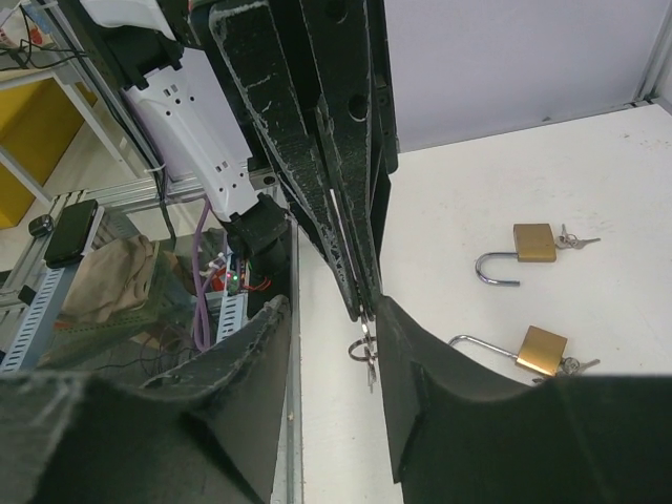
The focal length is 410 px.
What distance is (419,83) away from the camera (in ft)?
2.598

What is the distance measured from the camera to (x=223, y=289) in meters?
0.690

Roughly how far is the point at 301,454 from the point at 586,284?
437mm

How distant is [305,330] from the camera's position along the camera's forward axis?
0.593m

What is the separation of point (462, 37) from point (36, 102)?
2710 millimetres

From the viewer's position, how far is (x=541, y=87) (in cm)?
81.4

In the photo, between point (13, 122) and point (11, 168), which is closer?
point (11, 168)

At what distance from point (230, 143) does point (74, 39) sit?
0.363 metres

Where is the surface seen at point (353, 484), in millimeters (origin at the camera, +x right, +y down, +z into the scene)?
(18, 256, 453)

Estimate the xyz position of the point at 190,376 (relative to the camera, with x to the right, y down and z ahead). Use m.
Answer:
(-0.027, 0.023, 0.076)

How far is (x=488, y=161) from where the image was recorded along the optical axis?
74.9 centimetres

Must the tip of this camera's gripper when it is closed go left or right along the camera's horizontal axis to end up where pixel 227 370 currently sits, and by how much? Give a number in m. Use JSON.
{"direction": "left", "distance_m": 0.020}

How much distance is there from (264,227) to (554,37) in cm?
63.8

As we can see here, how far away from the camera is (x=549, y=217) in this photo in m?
0.639

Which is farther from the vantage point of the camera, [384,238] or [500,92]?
[500,92]

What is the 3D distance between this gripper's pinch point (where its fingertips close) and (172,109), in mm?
423

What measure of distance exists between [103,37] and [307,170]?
398mm

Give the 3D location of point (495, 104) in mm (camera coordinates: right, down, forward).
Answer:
(324, -310, 837)

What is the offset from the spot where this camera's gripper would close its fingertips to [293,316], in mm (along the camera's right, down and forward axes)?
(-65, 75, 463)

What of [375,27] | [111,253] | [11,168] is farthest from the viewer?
[11,168]

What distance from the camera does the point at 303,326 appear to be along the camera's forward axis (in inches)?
23.51

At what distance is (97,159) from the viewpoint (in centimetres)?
254.2

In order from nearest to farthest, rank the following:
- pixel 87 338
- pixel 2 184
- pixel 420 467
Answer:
pixel 420 467 < pixel 87 338 < pixel 2 184

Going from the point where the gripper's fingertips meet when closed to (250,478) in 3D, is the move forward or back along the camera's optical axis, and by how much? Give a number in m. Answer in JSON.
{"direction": "back", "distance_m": 0.067}

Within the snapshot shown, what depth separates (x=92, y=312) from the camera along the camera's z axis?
91.5 centimetres

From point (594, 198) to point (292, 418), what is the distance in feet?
1.868
